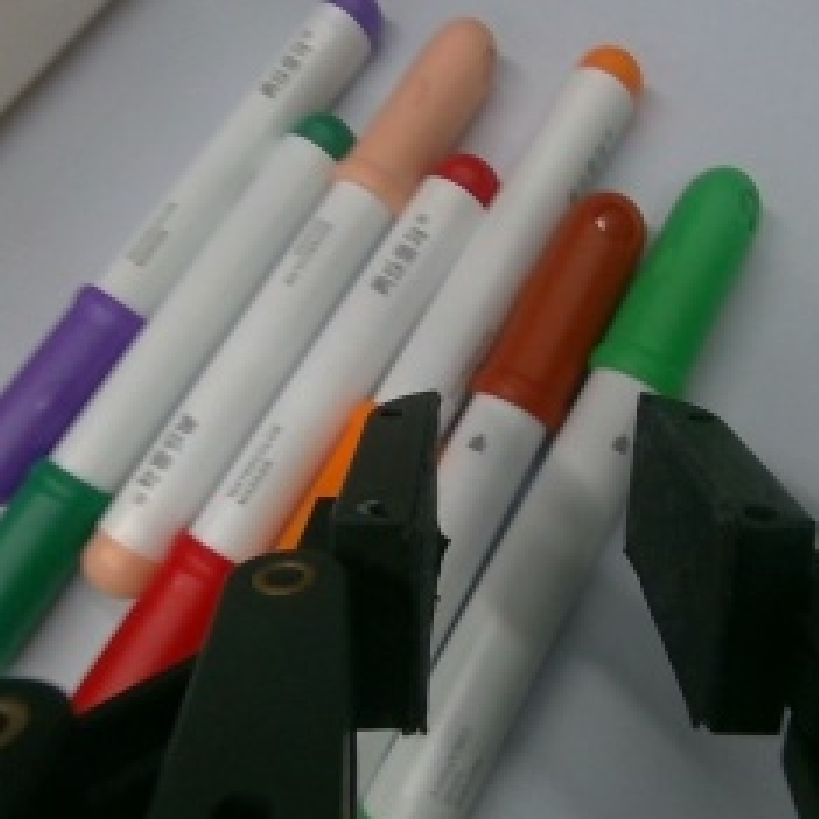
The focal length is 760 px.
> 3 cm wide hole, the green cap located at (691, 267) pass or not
yes
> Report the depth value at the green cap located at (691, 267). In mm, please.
That's 137 mm.
